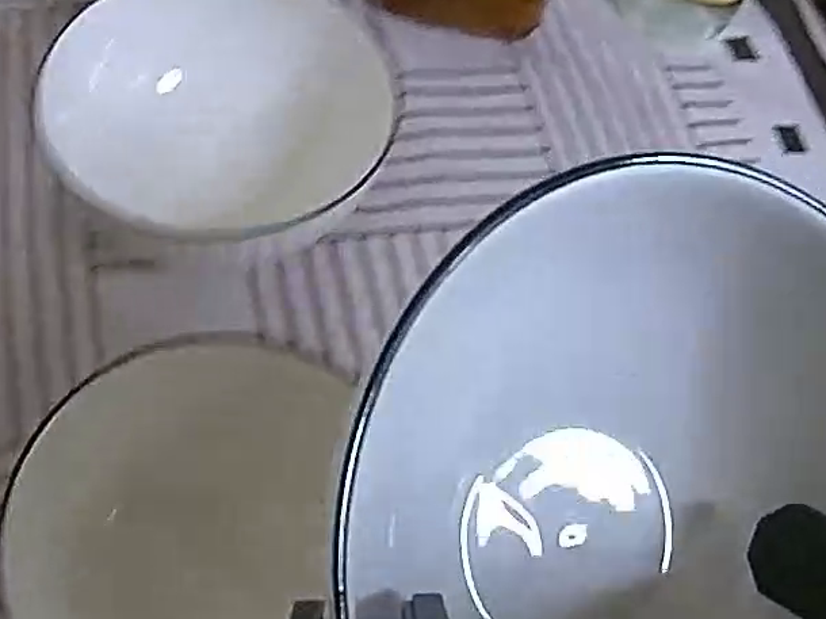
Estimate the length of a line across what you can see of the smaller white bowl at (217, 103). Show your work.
Actual size ≈ 11.8 cm
Opposite edges: (35, 120), (394, 99)
Size in the image = √((394 - 35)² + (120 - 99)²) = 360 px
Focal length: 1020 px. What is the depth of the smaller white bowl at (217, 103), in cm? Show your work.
Depth = focal length · actual size / size in the image = 1020 · 11.8 / 360 = 33.4 cm
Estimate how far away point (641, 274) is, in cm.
17.9
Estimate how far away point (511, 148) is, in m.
0.40
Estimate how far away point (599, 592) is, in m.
0.19
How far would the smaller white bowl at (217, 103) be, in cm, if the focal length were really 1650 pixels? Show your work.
Depth = focal length · actual size / size in the image = 1650 · 11.8 / 360 = 54.1 cm
